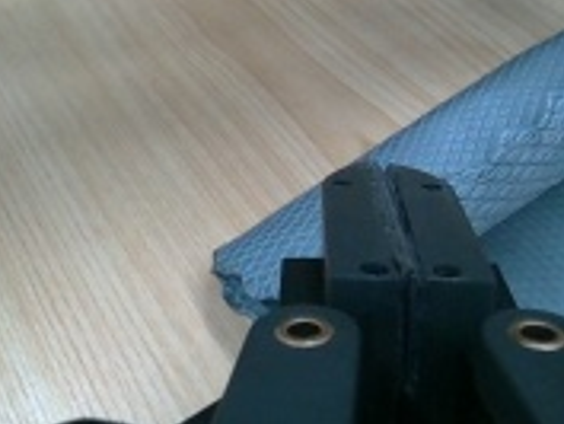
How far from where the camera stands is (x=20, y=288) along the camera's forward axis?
179 mm

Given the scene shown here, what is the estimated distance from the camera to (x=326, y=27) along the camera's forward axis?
23.5 cm

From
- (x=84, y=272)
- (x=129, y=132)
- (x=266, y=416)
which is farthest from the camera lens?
(x=129, y=132)

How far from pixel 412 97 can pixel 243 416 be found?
0.16 meters

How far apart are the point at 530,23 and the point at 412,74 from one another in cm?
4.7

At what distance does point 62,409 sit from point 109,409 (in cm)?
1.1

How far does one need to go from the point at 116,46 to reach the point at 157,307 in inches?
4.25

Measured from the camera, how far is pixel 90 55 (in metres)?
0.24

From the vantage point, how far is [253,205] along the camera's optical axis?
7.40 inches

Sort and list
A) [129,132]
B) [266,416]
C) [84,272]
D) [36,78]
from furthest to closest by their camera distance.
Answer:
[36,78]
[129,132]
[84,272]
[266,416]

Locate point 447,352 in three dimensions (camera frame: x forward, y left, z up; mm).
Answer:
(76, -18, -15)

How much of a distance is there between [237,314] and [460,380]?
3.78 inches

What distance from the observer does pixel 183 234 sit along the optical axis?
184 millimetres

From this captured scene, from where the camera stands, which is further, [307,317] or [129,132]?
[129,132]

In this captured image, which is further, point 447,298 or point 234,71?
point 234,71

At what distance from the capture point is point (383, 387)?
0.08 m

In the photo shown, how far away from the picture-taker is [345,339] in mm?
69

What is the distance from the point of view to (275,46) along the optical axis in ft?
0.76

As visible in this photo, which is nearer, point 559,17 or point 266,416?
point 266,416

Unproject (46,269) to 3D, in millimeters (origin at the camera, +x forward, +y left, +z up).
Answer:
(182, 60, -15)

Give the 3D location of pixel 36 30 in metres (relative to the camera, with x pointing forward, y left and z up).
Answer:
(0.249, 0.086, 0.064)

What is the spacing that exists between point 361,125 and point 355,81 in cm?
2.0

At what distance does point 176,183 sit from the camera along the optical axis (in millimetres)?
196
